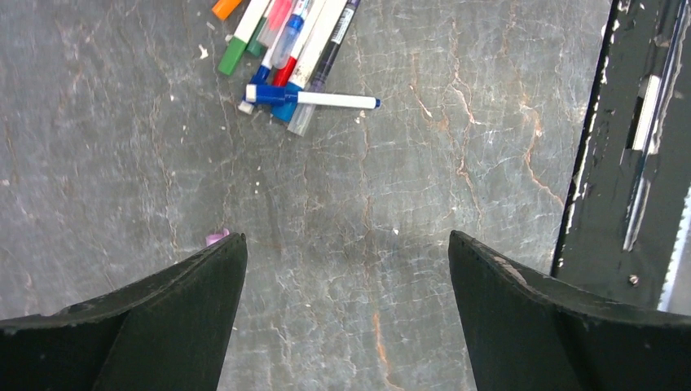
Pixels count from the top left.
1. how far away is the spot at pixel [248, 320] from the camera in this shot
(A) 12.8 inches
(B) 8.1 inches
A
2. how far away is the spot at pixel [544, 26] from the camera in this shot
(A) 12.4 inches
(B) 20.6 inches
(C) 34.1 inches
A
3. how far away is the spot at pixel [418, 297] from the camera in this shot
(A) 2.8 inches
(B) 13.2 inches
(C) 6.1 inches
B
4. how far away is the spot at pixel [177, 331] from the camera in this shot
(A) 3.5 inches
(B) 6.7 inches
A
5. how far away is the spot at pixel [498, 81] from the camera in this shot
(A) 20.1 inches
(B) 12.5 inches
B
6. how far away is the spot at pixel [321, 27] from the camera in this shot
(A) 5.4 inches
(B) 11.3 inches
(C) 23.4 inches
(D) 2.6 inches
B
